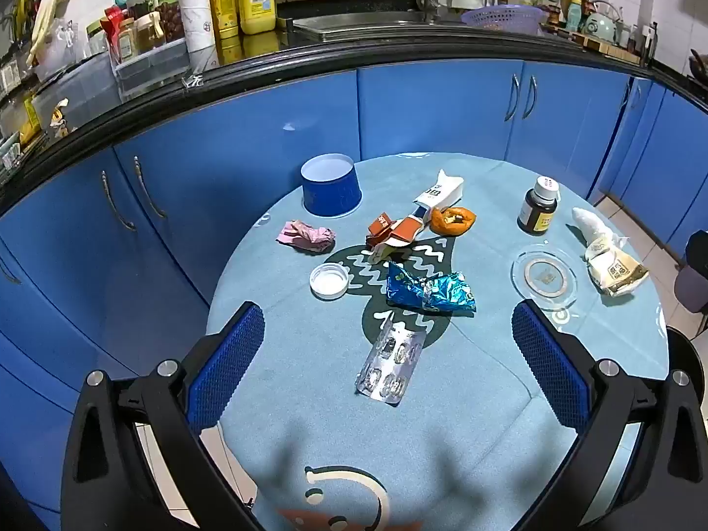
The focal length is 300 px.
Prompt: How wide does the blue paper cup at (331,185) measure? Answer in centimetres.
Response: It measures about 7 cm.

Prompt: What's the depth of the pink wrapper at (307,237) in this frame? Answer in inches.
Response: It's 13 in away.

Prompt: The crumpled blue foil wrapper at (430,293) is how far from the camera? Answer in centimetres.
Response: Roughly 27 cm from the viewpoint.

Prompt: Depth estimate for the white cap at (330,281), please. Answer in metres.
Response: I'd say 0.31 m.

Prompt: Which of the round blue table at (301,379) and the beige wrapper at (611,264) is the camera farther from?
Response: I'd go with the beige wrapper.

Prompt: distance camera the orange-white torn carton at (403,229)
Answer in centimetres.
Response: Estimated at 32 cm.

